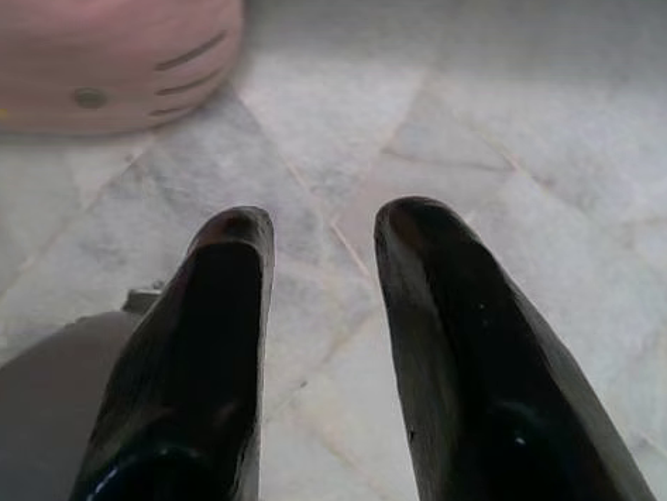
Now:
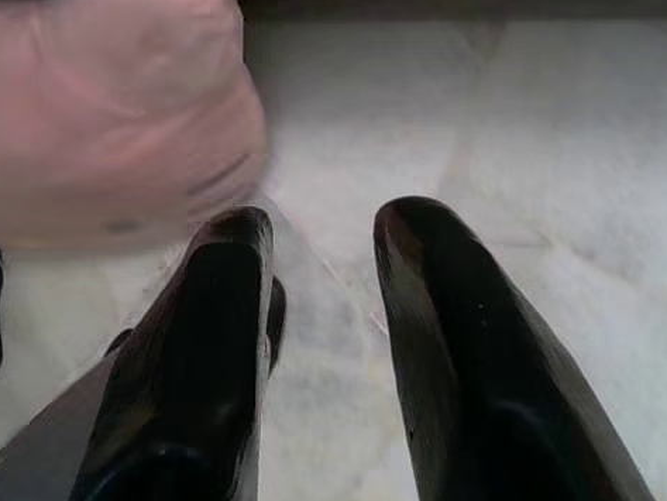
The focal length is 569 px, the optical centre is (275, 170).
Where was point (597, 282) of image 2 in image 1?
[554, 210]
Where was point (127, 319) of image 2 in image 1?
[89, 209]
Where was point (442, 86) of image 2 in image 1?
[423, 5]
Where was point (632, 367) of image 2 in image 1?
[578, 293]
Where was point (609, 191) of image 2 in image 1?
[575, 122]
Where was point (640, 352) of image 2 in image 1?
[587, 279]
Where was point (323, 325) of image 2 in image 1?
[284, 229]
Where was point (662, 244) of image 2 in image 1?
[619, 179]
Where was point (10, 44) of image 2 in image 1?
out of view
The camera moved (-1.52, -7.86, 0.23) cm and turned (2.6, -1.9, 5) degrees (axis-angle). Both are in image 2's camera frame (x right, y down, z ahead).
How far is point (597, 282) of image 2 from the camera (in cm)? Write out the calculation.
Same point in image 1: (554, 210)
Lens distortion: small
Corrected for the turn = (554, 210) rotated by (-2.6, 1.9, -5) degrees = (582, 211)
Parallax in y = 211 − 282 = -71 px
Pixels from centre = 211 − 170 = 41 px
Depth = (focal length × move down − pixels from centre × move ahead) / parallax = (569 × (-7.86) − 41 × 0.23) / (-71) = (-4472.34 − 9.43) / (-71) = -4481.77 / (-71) = 63.1 cm
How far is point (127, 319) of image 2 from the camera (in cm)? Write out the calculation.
Same point in image 1: (89, 209)
Lens distortion: small
Corrected for the turn = (89, 209) rotated by (-2.6, 1.9, -5) degrees = (114, 250)
Parallax in y = 250 − 319 = -69 px
Pixels from centre = 250 − 170 = 80 px
Depth = (focal length × move down − pixels from centre × move ahead) / parallax = (569 × (-7.86) − 80 × 0.23) / (-69) = (-4472.34 − 18.4) / (-69) = -4490.74 / (-69) = 65.1 cm
